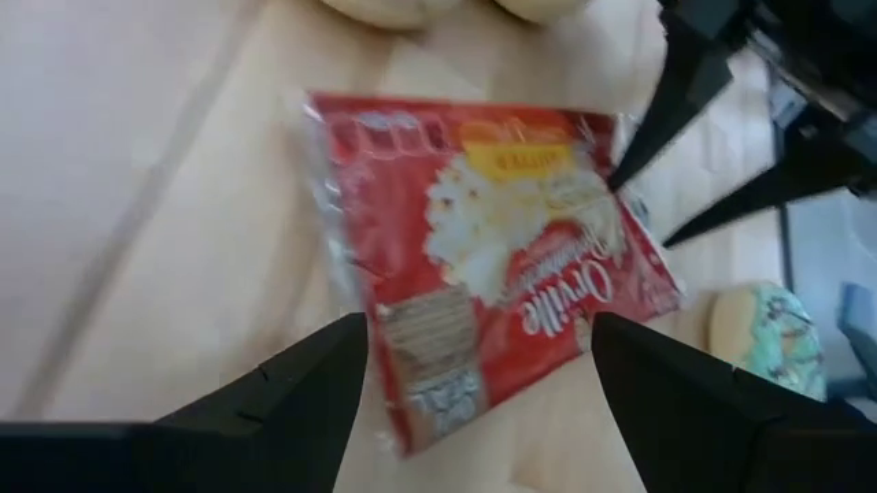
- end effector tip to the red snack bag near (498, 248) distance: 4.3 cm
